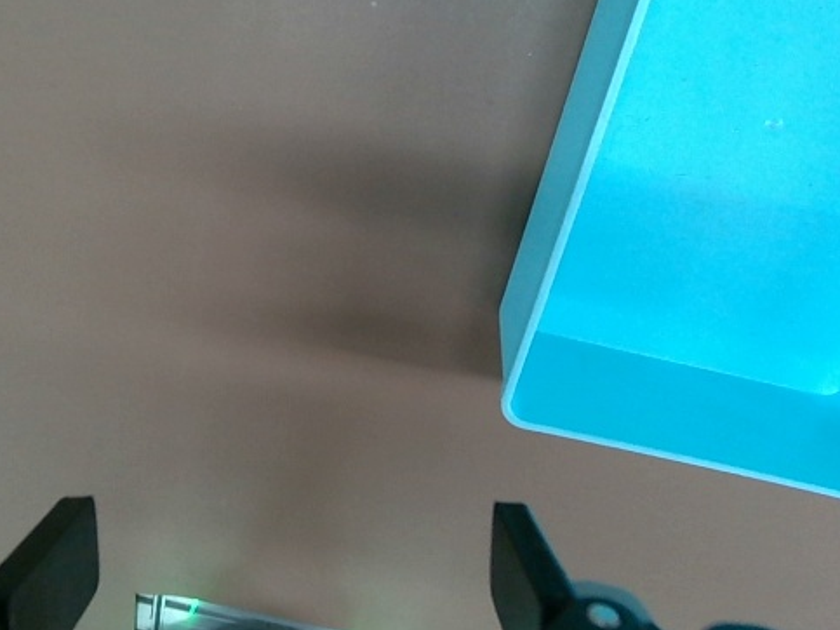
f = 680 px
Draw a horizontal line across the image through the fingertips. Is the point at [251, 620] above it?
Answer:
no
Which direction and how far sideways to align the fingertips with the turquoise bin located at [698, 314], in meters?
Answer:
right by 0.228 meters
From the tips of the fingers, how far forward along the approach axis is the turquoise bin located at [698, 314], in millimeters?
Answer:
243 millimeters
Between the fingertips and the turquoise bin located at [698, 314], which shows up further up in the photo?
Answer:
the turquoise bin located at [698, 314]
